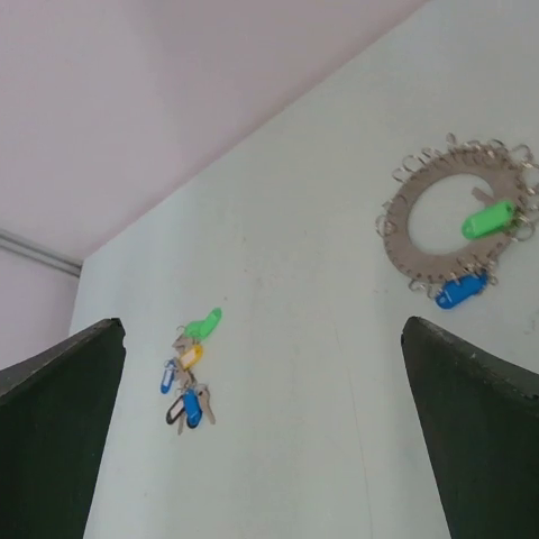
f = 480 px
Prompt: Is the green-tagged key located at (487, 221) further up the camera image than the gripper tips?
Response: Yes

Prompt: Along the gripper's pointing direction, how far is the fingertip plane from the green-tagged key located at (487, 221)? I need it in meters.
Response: ~0.209 m

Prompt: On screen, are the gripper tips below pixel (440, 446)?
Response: No

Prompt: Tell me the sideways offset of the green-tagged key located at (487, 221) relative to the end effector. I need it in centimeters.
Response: Right 18.8 cm

